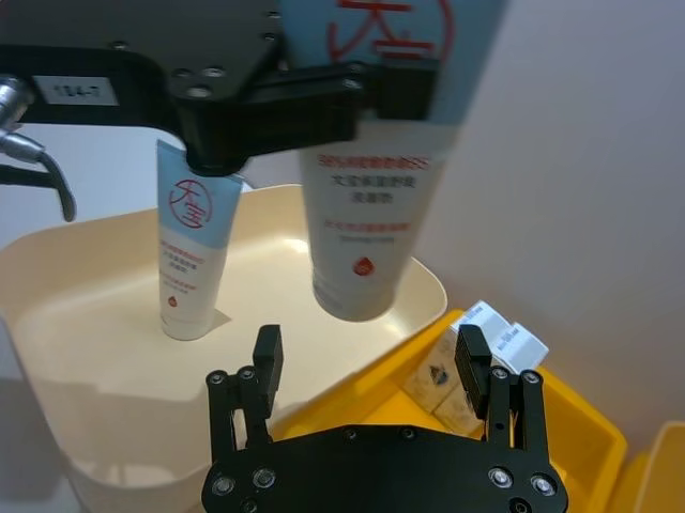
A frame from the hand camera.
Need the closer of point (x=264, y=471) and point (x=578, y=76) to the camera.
Point (x=264, y=471).
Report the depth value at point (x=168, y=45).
132 mm.
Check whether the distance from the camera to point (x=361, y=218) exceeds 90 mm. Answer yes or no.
Yes.
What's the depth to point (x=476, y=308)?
377 mm.
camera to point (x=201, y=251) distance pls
334 mm.
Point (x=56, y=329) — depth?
363 mm.
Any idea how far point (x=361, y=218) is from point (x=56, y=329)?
333 mm.
